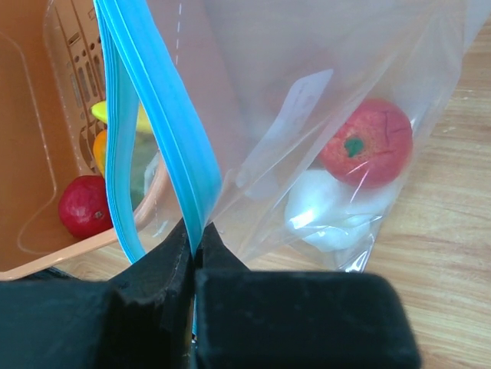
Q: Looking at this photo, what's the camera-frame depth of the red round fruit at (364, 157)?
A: about 28.5 centimetres
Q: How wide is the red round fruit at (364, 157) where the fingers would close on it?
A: about 7.5 centimetres
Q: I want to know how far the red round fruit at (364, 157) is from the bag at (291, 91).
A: about 9.5 centimetres
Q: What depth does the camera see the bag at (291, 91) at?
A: about 32.6 centimetres
